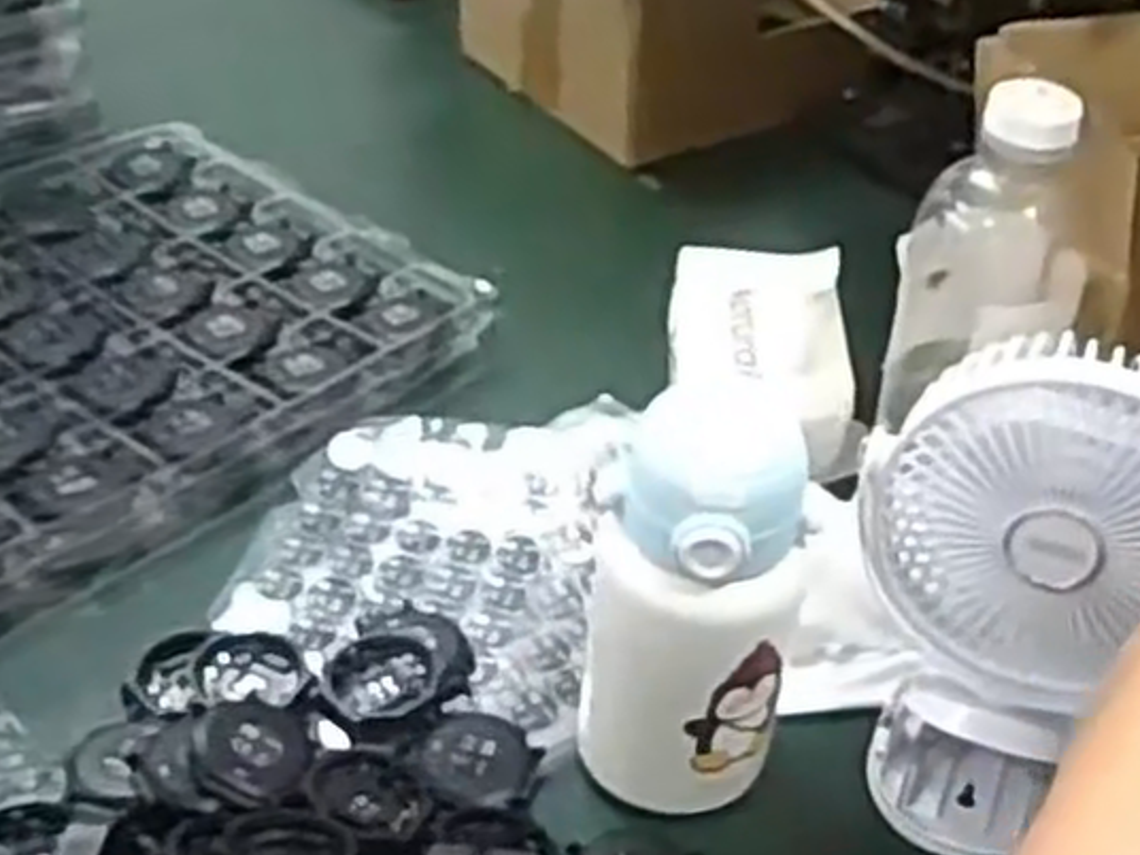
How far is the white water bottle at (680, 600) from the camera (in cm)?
60.8
